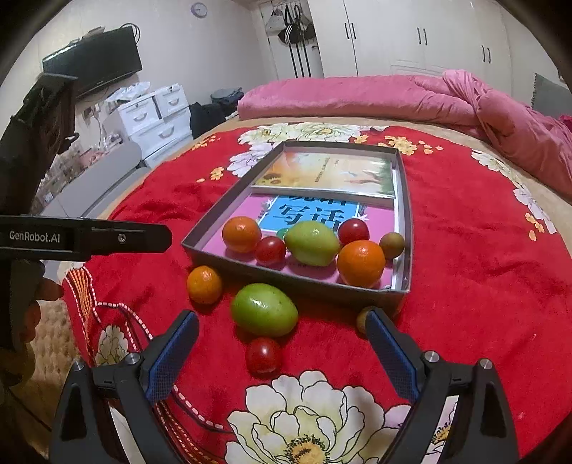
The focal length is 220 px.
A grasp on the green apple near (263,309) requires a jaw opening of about 5.2 cm.
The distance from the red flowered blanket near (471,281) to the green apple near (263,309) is 20.3 cm.
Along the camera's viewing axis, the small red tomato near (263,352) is 15.0 cm out.
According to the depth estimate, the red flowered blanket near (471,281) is 15.7 cm from the camera.
